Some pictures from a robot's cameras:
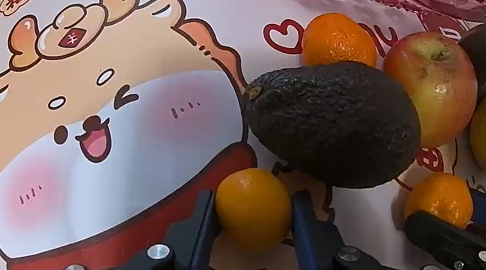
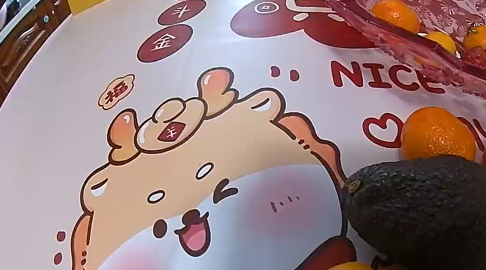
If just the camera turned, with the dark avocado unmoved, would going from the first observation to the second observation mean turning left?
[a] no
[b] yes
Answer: [b] yes
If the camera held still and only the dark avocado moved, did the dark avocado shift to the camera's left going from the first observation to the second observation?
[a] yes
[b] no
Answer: [b] no
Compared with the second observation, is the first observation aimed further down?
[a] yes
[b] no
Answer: [a] yes
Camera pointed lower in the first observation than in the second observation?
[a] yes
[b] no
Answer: [a] yes
